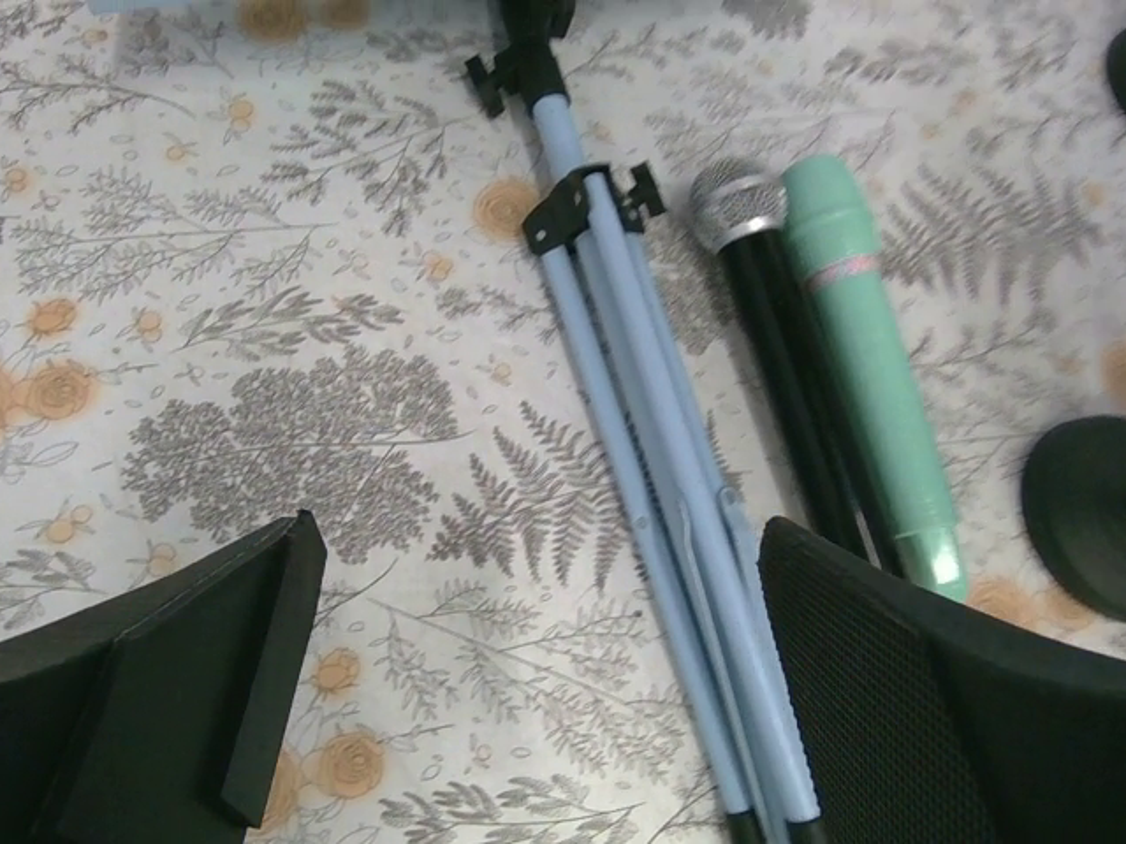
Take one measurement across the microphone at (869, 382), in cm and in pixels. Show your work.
Actual size ≈ 3.5 cm
Edge pixels: (840, 391), (909, 372)
Apparent size = √((909 − 840)² + (391 − 372)²) = 72 px
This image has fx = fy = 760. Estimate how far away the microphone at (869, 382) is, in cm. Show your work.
Depth = focal length × actual size ÷ apparent size = 760 × 3.5 ÷ 72 = 36.9 cm
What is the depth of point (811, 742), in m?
0.121
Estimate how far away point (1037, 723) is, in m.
0.064
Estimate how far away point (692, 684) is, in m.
0.337
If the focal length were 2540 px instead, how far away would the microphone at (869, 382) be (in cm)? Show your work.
Depth = focal length × actual size ÷ apparent size = 2540 × 3.5 ÷ 72 = 123.5 cm
